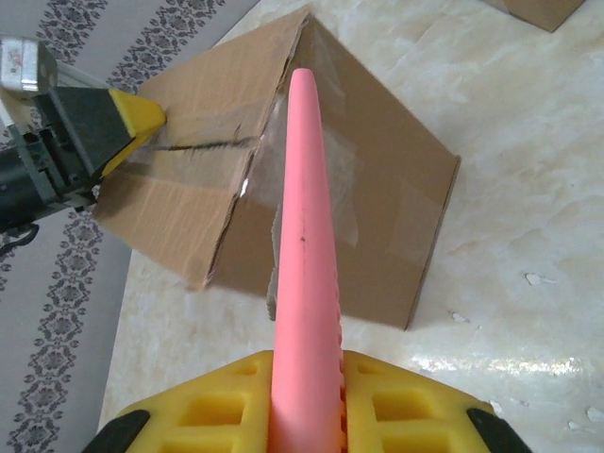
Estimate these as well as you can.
When pixel (388,92) and pixel (34,169) are compared by distance to the camera, the closer is pixel (388,92).
The distance between the lens and pixel (73,397) is 66.3 centimetres.
Seen from the camera, pixel (182,203) lies at a depth of 19.5 centimetres.
The depth of pixel (513,291) is 22.4 centimetres.
In this image, the depth of pixel (410,233) is roughly 24.6 centimetres.
